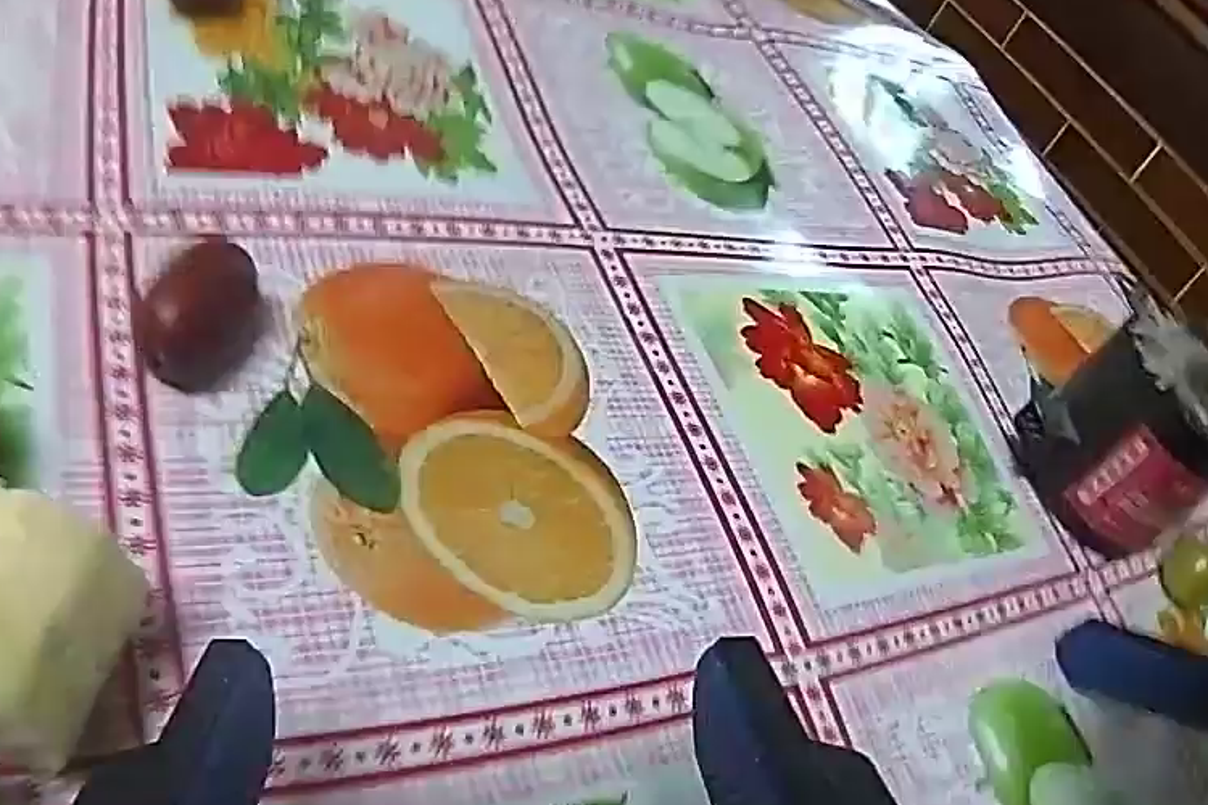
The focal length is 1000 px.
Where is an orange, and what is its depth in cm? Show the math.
Location: (516, 514)
Opposite edges: (408, 444), (629, 583)
Size in pixels = √((629 − 408)² + (583 − 444)²) = 261 px
Physical size ≈ 5.1 cm
Distance = focal length × physical size ÷ size in pixels = 1000 × 5.1 ÷ 261 = 19.5 cm
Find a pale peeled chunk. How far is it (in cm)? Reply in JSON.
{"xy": [24, 609], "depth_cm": 11.7}
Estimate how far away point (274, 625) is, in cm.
16.0
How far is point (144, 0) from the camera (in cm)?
24.3
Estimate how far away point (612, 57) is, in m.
0.306
